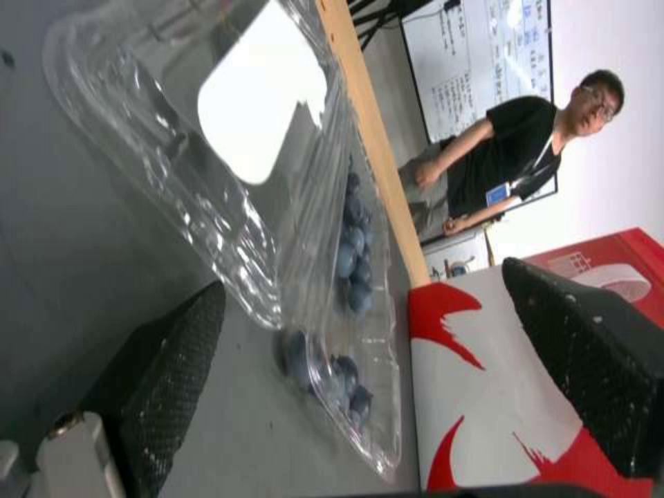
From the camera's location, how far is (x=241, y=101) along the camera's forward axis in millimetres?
166

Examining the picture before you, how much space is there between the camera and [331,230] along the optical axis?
0.760 ft

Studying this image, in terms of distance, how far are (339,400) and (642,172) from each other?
320.0cm

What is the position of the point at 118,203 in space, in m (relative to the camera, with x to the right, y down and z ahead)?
(-0.061, -0.011, 0.095)

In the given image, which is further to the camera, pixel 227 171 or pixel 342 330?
pixel 342 330

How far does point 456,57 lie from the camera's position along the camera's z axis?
2.398 meters

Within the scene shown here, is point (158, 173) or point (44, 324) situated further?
point (158, 173)

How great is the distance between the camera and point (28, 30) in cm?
8.1

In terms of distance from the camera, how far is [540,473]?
295 mm

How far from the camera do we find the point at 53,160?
0.080m

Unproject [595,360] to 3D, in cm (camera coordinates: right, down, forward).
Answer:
(6.3, 1.9, 7.9)

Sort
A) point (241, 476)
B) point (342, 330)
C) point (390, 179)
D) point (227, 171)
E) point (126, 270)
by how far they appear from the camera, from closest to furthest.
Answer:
point (126, 270), point (241, 476), point (227, 171), point (342, 330), point (390, 179)

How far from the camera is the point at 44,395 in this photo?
0.072 meters

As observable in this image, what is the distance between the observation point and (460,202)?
1658 mm

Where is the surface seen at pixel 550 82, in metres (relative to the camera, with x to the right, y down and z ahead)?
(1.532, -0.900, 2.327)

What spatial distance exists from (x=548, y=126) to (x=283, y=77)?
167.9 centimetres

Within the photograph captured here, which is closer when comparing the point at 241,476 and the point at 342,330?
the point at 241,476

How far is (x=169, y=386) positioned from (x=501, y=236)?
309.3cm

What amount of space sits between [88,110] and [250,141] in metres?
0.080

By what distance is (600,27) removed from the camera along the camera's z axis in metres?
2.142

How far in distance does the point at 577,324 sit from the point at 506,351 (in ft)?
1.020

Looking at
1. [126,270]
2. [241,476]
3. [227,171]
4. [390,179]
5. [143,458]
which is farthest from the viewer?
[390,179]

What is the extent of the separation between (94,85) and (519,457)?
366 mm
